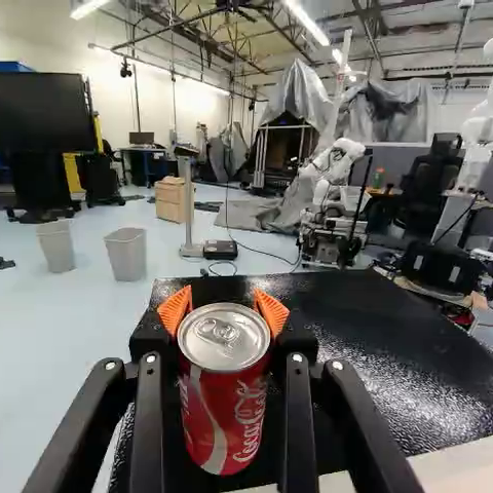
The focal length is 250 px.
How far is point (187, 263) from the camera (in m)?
2.437
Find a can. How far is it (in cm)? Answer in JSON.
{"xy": [231, 425], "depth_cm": 15.7}
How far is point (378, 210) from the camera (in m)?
2.653
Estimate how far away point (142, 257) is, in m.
2.083
